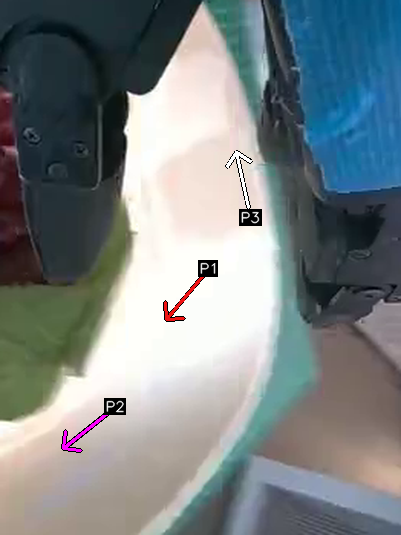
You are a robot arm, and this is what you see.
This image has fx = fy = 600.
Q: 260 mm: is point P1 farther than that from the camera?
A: Yes
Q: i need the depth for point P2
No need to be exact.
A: 278 mm
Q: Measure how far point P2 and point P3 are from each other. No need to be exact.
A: 166 mm
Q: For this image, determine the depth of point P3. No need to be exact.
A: 312 mm
